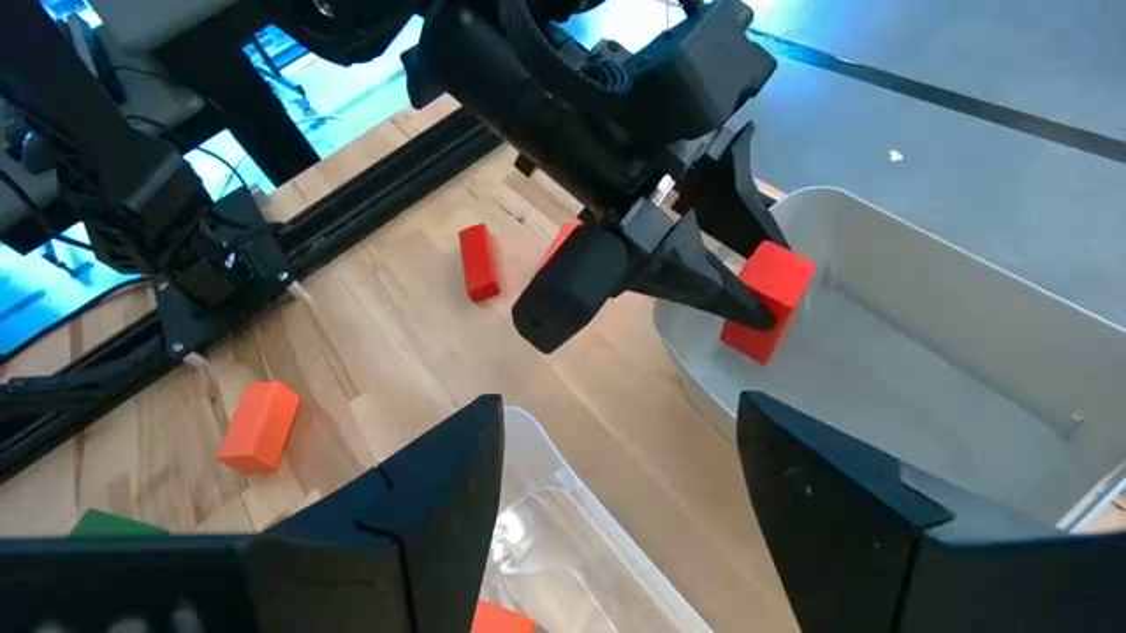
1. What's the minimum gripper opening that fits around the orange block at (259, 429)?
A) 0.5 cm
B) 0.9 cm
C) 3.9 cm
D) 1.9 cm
C
